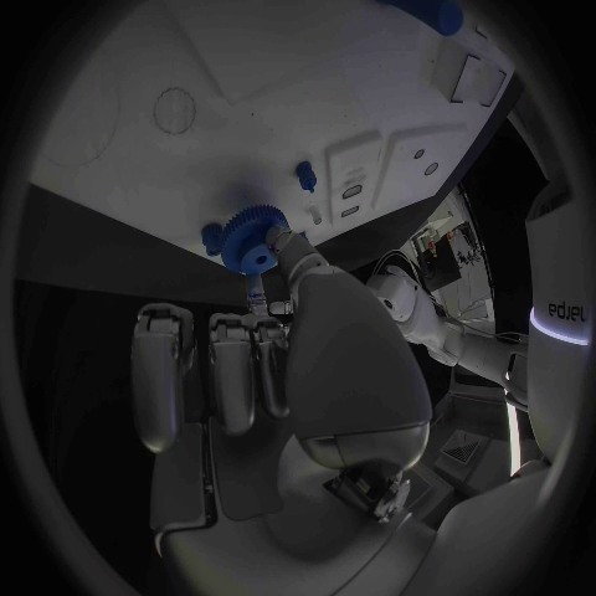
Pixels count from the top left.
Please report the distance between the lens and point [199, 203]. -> Roughly 11.4 centimetres.
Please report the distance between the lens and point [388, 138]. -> Roughly 11.0 centimetres.
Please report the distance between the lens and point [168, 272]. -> Roughly 17.7 centimetres.
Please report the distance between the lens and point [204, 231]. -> Roughly 13.9 centimetres.
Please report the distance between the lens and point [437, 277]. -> Roughly 118.7 centimetres.
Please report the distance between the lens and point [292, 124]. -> Roughly 8.7 centimetres.
